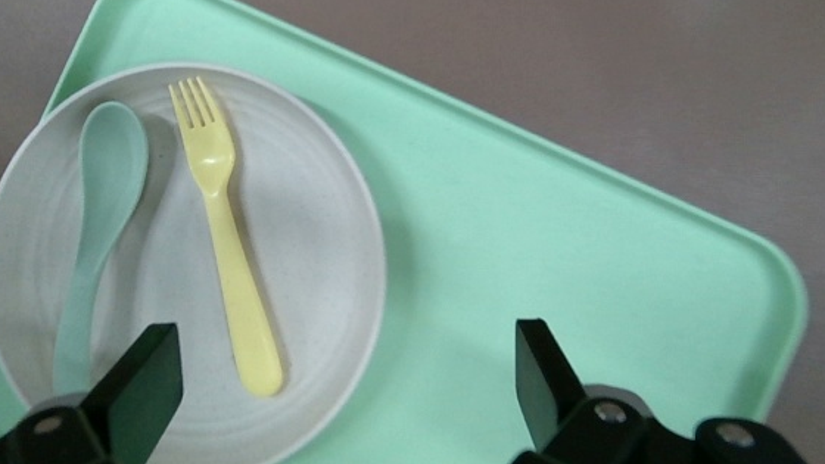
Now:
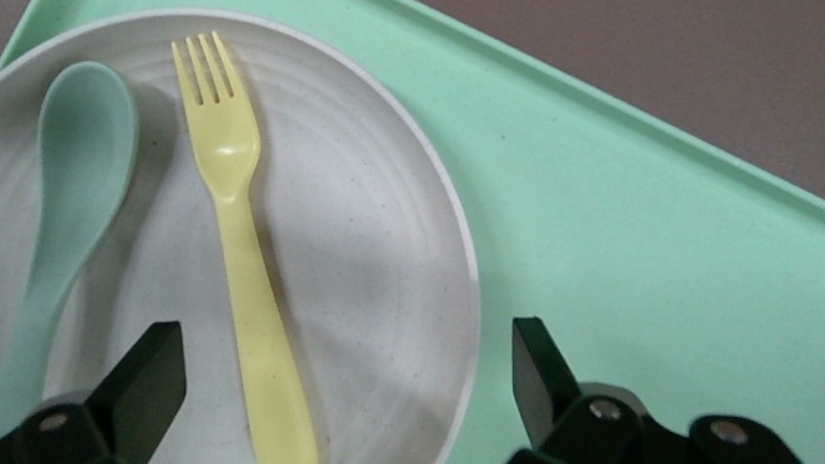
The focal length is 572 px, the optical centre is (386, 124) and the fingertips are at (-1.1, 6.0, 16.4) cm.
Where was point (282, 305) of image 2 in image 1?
[254, 269]
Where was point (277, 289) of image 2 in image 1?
[251, 258]
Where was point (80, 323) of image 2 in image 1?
[114, 285]
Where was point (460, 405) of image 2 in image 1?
[372, 332]
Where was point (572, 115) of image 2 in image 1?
[460, 126]
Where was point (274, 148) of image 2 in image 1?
[246, 156]
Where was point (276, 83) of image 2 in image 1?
[244, 110]
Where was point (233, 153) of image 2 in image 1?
[215, 162]
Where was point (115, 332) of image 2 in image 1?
[139, 291]
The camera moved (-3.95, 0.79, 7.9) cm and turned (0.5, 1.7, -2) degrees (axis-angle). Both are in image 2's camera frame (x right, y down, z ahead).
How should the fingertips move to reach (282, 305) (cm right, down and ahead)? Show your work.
Match in image 1: (254, 269)
Lens distortion: small
Corrected for the turn = (254, 269) rotated by (-0.5, -1.7, 2) degrees = (231, 270)
Disparity in x = 231 − 282 = -51 px
Pixels from centre = 231 − 386 = -155 px
Depth = (focal length × move right − pixels from centre × move ahead) / disparity = (572 × (-3.95) − (-155) × 7.9) / (-51) = (-2259.4 − (-1224.5)) / (-51) = -1034.9 / (-51) = 20.3 cm
Right of the camera = (x − centre x) × depth / focal length = (282 − 386) × 20.3 / 572 = -3.7 cm
Down from the camera = (y − centre y) × depth / focal length = (305 − 124) × 20.3 / 572 = 6.4 cm
Offset = (right, down, depth) − fingertips = (-3.7, 6.4, 20.3) − (-1.1, 6.0, 16.4) = (-2.6, 0.4, 3.9) cm
Between the fingers? no
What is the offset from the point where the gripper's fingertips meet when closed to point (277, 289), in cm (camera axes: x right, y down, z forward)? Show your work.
Match in image 1: (251, 258)
Lens distortion: small
Corrected for the turn = (251, 258) rotated by (-0.5, -1.7, 2) degrees = (228, 259)
Disparity in x = 228 − 277 = -49 px
Pixels from centre = 228 − 386 = -158 px
Depth = (focal length × move right − pixels from centre × move ahead) / disparity = (572 × (-3.95) − (-158) × 7.9) / (-49) = (-2259.4 − (-1248.2)) / (-49) = -1011.2 / (-49) = 20.6 cm
Right of the camera = (x − centre x) × depth / focal length = (277 − 386) × 20.6 / 572 = -3.9 cm
Down from the camera = (y − centre y) × depth / focal length = (289 − 124) × 20.6 / 572 = 5.9 cm
Offset = (right, down, depth) − fingertips = (-3.9, 5.9, 20.6) − (-1.1, 6.0, 16.4) = (-2.8, -0.1, 4.2) cm
Between the fingers? no
